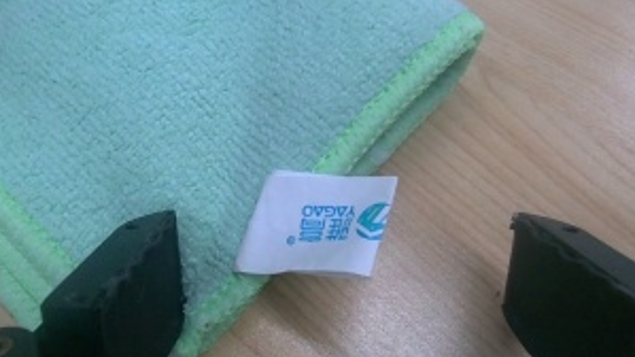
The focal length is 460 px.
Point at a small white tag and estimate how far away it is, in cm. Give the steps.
Position in the image: (319, 217)
Edges: (251, 221), (383, 228)
Size in pixels = √((383 − 251)² + (228 − 221)²) = 132 px
Real size ≈ 2.4 cm
Distance = focal length × real size / size in pixels = 460 × 2.4 / 132 = 8.4 cm
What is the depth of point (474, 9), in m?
0.15
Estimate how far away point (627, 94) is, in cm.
13.2
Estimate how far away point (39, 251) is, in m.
0.09
